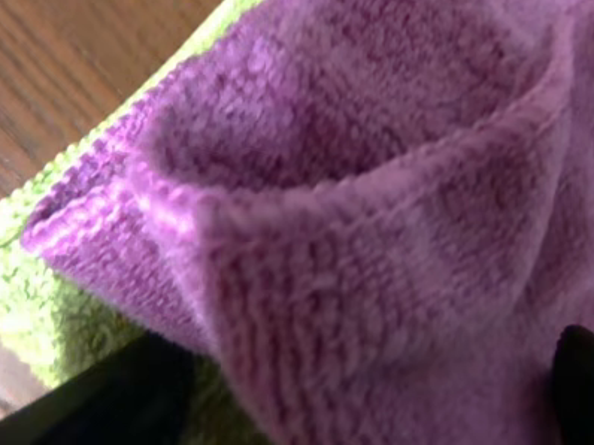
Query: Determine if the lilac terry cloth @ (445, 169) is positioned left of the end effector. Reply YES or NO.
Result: NO
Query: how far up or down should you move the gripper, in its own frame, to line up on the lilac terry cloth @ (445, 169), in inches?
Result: 1.6 inches up
